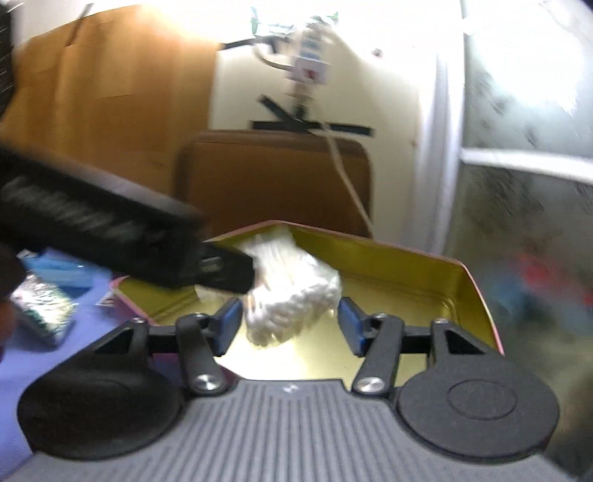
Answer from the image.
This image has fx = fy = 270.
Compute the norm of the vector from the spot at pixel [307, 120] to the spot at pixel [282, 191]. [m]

roughly 0.144 metres

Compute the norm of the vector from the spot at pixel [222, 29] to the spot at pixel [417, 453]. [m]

roughly 0.616 metres

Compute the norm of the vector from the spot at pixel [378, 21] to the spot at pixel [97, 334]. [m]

roughly 0.713 metres

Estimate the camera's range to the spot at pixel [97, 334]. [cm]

The camera is 21.4 centimetres from the spot at pixel [97, 334].

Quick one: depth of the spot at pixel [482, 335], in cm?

The spot at pixel [482, 335] sits about 19.5 centimetres away.

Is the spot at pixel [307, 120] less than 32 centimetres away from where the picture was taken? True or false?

false

